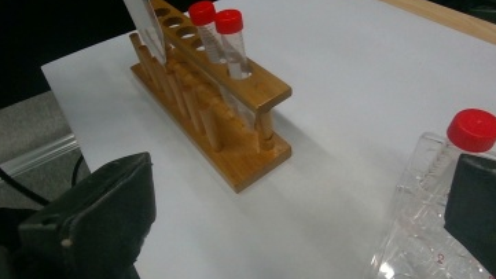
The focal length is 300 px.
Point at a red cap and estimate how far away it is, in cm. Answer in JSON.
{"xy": [474, 129], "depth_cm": 14.1}
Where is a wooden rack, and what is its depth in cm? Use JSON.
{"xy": [243, 150], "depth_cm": 28.6}
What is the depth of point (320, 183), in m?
0.275
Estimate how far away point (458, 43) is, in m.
0.411
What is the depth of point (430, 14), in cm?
50.0
